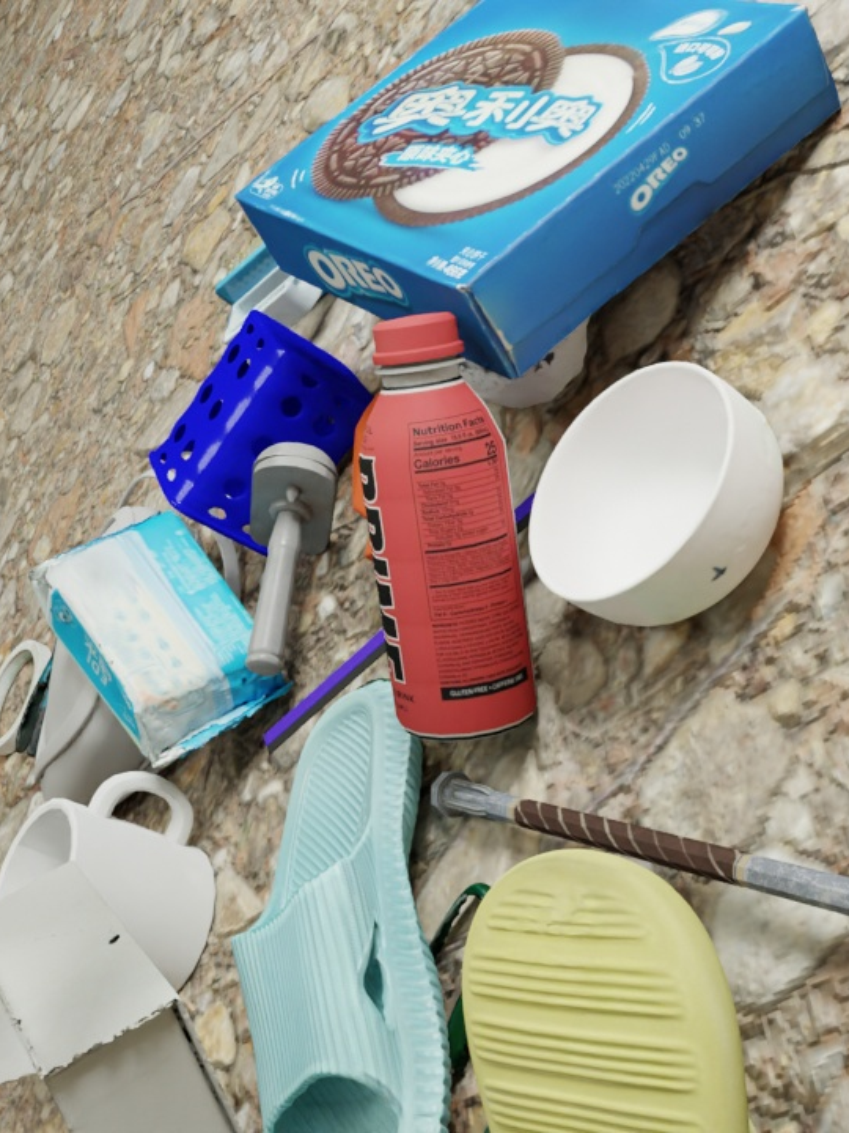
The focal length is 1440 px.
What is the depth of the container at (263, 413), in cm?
87.1
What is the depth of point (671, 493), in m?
0.549
